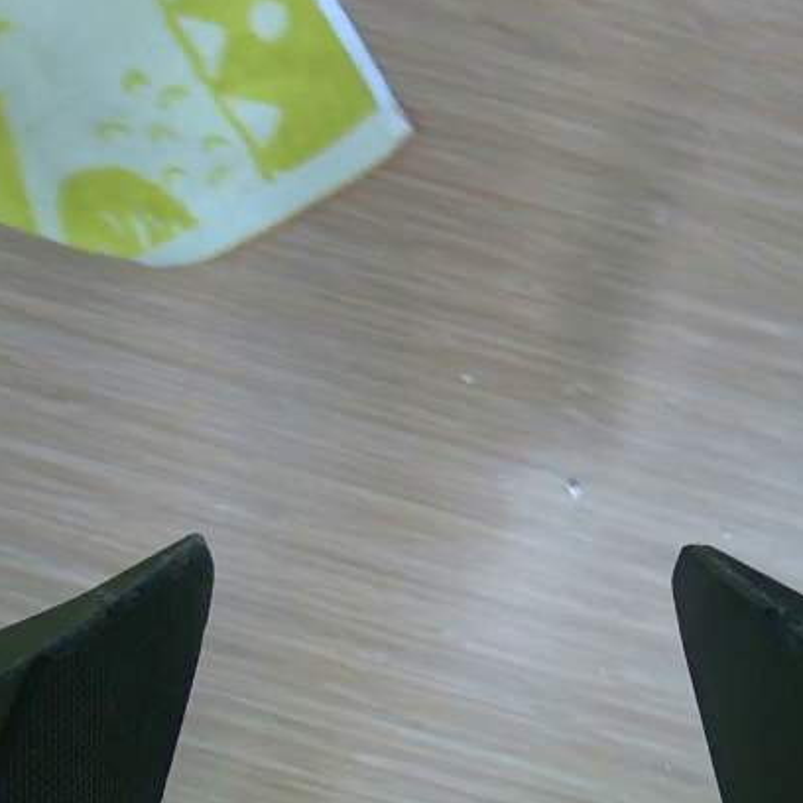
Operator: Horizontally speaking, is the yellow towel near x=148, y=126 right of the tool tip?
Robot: Nope.
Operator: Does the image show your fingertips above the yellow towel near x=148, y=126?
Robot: Nope.
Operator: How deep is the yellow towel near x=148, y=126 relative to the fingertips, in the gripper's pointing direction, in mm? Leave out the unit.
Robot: 207
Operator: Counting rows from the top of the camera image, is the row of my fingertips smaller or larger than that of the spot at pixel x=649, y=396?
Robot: Larger.
